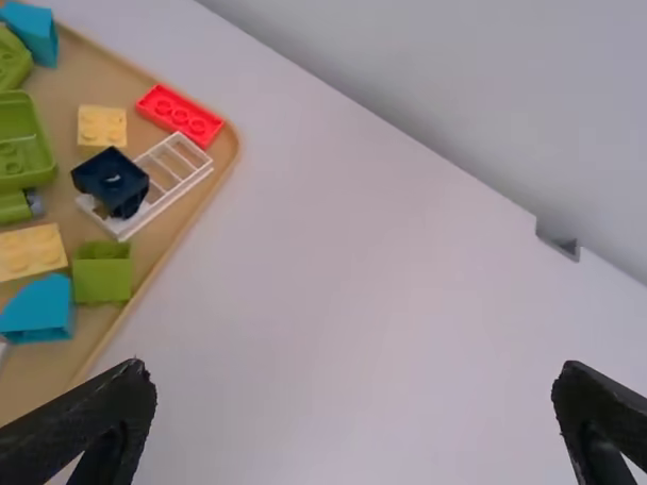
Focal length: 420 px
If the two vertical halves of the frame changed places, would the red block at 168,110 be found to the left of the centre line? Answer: no
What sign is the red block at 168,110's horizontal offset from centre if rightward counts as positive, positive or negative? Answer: negative
